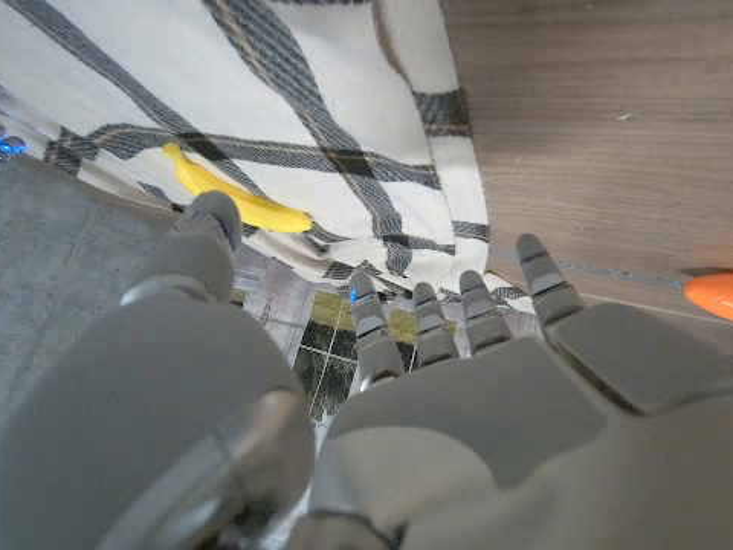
Query: Which one is more distant from the lens: the scarf @ column 293, row 92 or the point at column 93, row 150?
Result: The point at column 93, row 150, it's more distant.
Query: How much distance separates the camera from the point at column 484, row 84 in inches?
Result: 7.0 in.
Query: how far apart the scarf @ column 293, row 92 and the point at column 507, row 124
Measure in inches.
Result: approx 5.6 in
